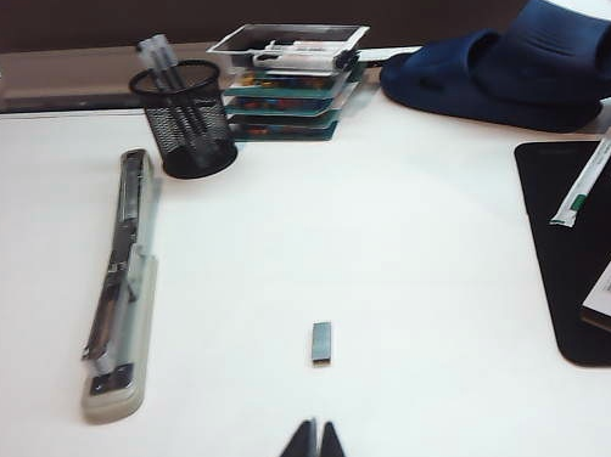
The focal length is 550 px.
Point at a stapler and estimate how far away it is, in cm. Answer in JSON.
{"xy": [116, 349], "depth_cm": 37.9}
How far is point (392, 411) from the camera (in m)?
0.34
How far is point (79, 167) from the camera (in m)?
0.64
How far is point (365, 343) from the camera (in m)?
0.39
